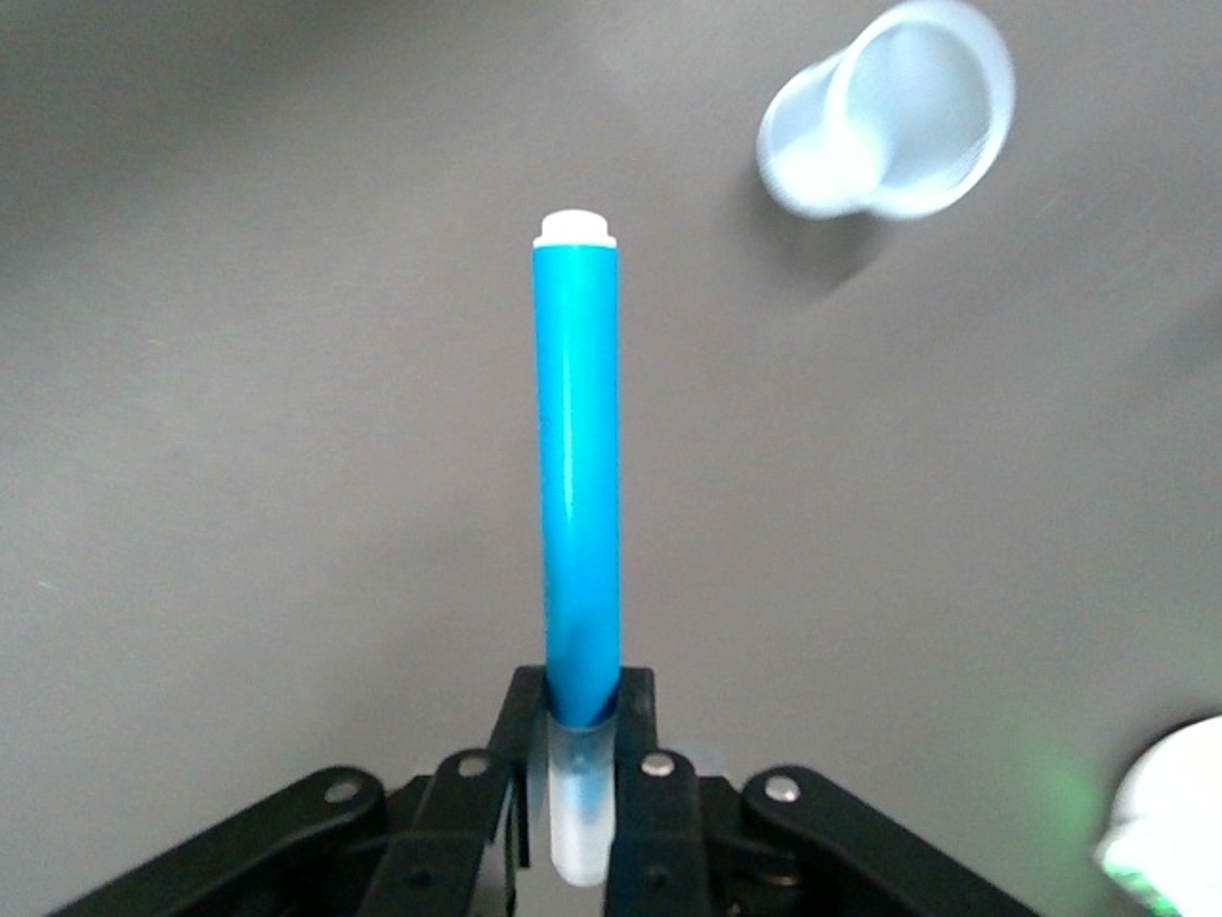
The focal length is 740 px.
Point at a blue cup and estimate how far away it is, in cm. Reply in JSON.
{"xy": [890, 111], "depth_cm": 42.0}
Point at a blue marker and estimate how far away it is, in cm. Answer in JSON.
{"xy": [579, 478], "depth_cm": 13.7}
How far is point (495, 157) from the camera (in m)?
0.413
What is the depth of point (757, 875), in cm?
10.6
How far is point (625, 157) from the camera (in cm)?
42.3
